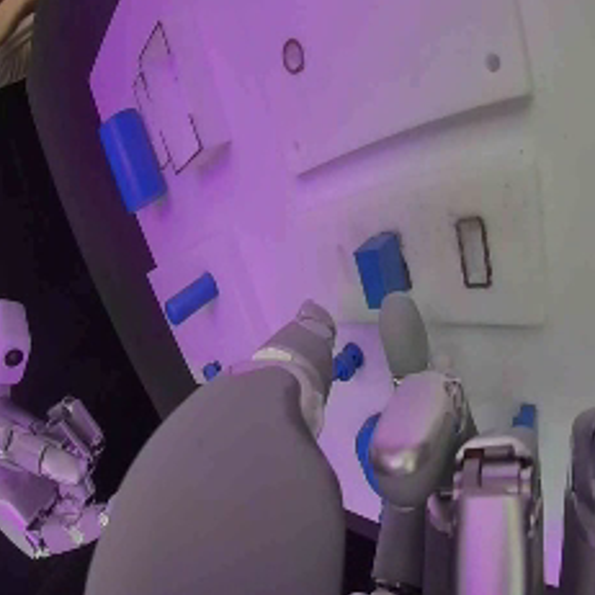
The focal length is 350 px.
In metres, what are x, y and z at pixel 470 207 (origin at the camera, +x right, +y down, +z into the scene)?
(0.063, -0.029, 0.122)

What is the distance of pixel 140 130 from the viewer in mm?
249

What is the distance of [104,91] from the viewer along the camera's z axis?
289mm

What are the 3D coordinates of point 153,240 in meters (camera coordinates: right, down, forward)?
(-0.139, -0.047, 0.333)

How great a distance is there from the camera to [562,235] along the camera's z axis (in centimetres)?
10.4

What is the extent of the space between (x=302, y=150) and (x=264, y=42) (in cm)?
4.7

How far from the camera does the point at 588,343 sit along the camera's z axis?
0.352 ft

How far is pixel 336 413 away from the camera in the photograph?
24.4 cm

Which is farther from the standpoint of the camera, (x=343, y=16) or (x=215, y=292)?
(x=215, y=292)

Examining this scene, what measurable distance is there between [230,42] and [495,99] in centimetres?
14.1

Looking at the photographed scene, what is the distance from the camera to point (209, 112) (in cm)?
19.8

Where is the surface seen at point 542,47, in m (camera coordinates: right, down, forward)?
(0.074, -0.071, 0.089)

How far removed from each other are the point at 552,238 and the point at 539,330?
0.033 meters

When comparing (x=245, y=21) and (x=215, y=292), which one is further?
(x=215, y=292)

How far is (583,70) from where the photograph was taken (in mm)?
82

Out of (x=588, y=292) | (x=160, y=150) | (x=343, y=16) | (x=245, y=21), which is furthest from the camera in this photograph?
(x=160, y=150)

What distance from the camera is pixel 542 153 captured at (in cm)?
10.1

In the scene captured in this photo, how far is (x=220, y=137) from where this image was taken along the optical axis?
20.1 centimetres

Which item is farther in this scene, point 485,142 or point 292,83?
point 292,83

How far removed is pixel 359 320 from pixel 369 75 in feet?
0.319

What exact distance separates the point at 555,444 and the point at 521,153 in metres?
0.109

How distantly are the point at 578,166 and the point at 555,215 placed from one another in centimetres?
1.7

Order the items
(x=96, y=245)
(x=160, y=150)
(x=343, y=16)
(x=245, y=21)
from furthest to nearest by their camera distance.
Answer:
(x=96, y=245) > (x=160, y=150) > (x=245, y=21) > (x=343, y=16)
